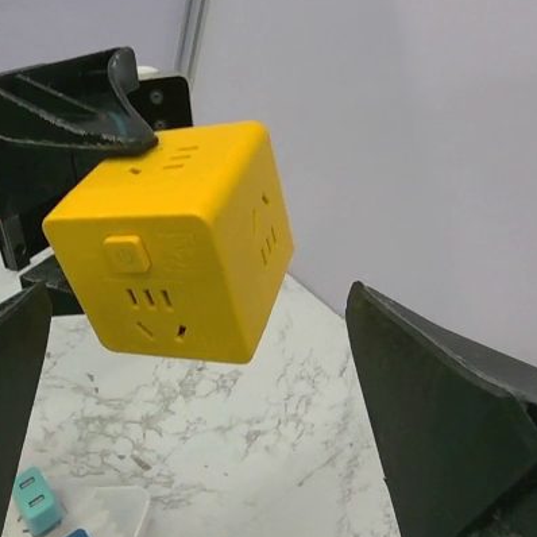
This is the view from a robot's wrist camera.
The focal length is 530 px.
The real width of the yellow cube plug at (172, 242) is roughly 7.9 cm.
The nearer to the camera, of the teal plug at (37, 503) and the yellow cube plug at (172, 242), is the yellow cube plug.
